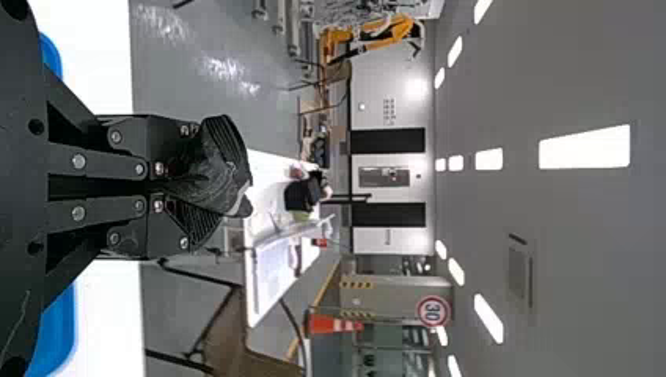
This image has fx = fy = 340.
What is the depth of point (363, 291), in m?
7.82
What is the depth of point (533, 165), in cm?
352.3
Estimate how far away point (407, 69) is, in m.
8.25
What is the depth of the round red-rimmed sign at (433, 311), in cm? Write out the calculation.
Actual size ≈ 47.5 cm
Endpoints: (417, 311), (450, 311)
Size in pixels = 450 - 417 = 33 px
Depth = focal length × actual size / size in pixels = 340 × 47.5 / 33 = 489.4 cm
